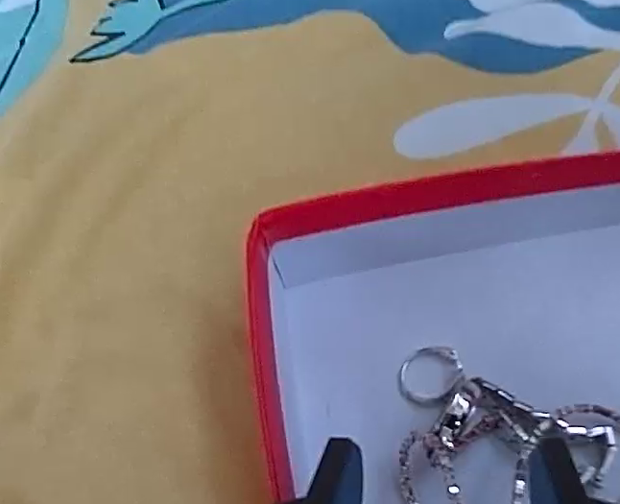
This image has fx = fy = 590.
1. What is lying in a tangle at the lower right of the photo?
Silvery chain-like jewelry
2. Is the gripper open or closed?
The gripper is open, with a gap between its two dark fingers.
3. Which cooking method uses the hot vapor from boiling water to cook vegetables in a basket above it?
Steaming
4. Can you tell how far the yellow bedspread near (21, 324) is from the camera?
22.0 centimeters
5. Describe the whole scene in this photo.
A shallow box with a red rim and a pale interior sits on a mustard-yellow fabric printed with blue, teal and white shapes. Inside the box is a tangle of shiny silvery chain-like pieces with a ring. Two dark gripper fingertips reach in from the bottom edge.
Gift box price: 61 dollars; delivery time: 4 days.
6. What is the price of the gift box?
61 dollars
